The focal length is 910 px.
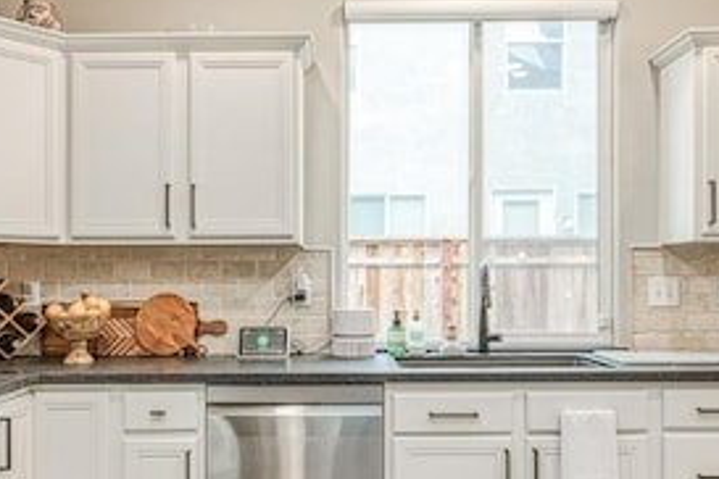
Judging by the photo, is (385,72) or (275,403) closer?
(275,403)

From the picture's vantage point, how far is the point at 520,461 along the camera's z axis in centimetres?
335

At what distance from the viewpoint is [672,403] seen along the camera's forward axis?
3.44 meters

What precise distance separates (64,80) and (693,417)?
2.66 metres

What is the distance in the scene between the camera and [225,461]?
3.17 metres

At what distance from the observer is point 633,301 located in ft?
13.7

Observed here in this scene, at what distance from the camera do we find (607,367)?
3527 millimetres

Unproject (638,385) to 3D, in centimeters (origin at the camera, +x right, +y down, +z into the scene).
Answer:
(96, 52, 342)

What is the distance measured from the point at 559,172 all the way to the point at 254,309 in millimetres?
1484

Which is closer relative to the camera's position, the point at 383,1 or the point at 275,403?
the point at 275,403

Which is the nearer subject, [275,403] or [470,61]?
[275,403]

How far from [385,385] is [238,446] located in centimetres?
57

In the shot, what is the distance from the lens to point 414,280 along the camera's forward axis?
13.6ft

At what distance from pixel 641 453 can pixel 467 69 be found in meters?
1.77

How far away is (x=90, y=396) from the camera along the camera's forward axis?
310 cm

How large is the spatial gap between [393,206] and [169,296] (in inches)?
42.4

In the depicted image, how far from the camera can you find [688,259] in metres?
4.23

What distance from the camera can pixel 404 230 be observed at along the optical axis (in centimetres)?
414

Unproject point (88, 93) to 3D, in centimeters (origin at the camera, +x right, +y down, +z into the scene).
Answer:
(-110, -59, 355)

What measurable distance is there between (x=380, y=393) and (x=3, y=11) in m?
2.37

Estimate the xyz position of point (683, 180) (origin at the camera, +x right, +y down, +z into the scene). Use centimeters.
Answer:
(127, -24, 397)
